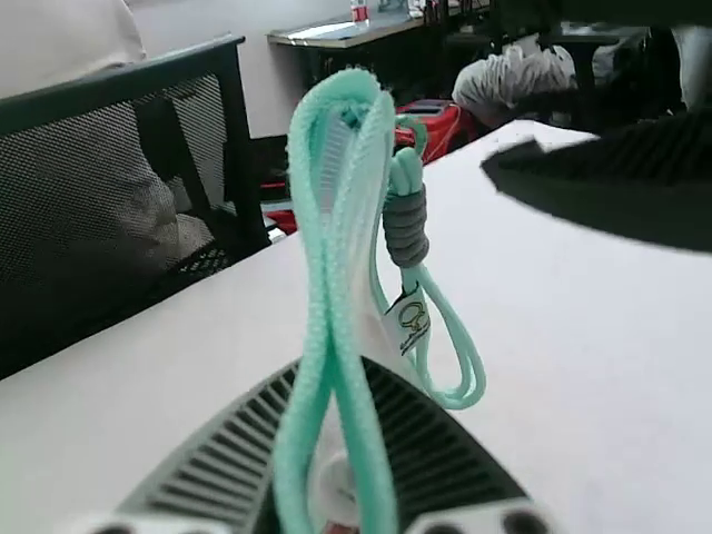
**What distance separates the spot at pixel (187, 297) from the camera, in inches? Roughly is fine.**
21 inches

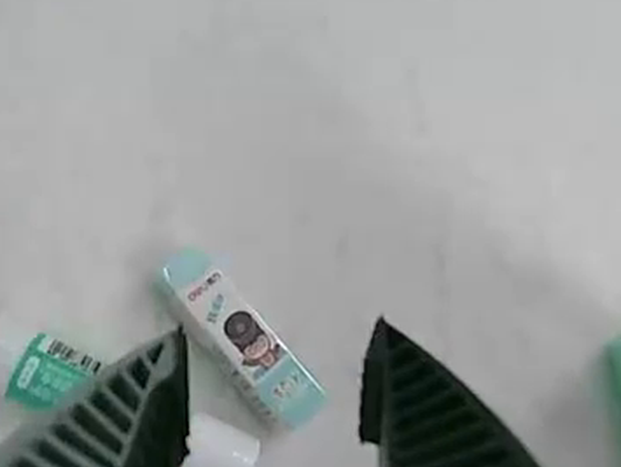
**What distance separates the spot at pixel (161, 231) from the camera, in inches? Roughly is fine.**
10 inches

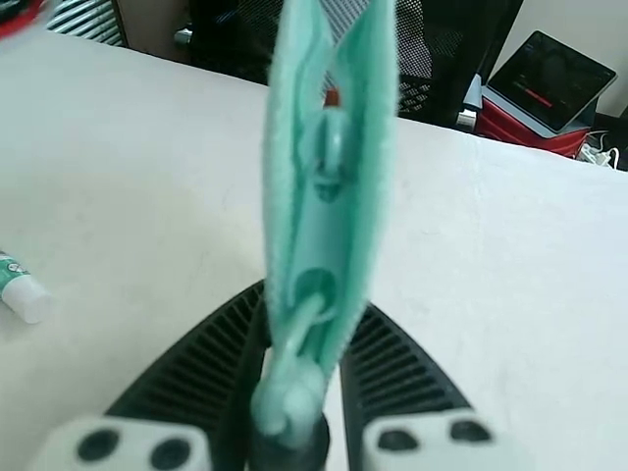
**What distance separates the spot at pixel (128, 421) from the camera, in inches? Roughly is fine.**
3 inches

